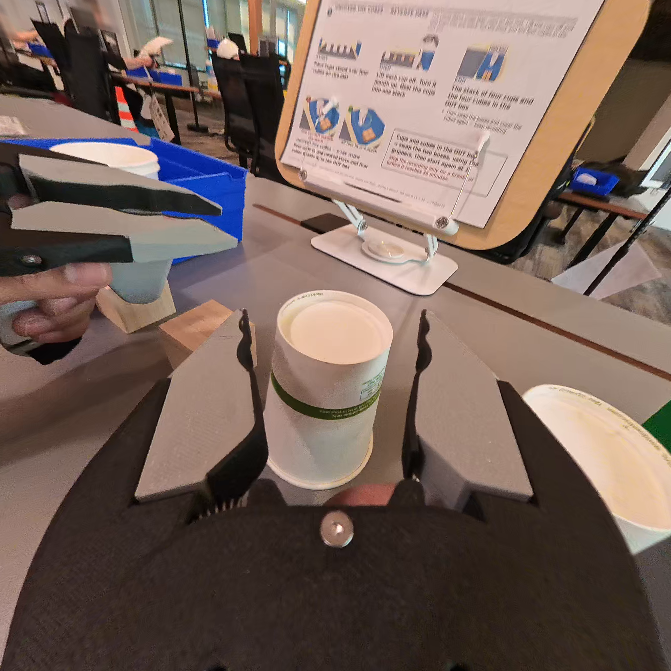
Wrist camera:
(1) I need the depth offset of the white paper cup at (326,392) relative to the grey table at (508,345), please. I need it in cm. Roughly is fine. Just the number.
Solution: -20
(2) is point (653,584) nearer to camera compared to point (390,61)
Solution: Yes
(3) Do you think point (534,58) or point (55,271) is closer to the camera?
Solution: point (55,271)
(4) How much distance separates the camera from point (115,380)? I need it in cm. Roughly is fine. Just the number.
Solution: 23
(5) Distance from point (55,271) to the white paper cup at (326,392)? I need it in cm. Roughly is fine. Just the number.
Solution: 15
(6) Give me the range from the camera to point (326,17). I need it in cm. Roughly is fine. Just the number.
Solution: 33
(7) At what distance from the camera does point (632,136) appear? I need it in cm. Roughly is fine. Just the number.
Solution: 485
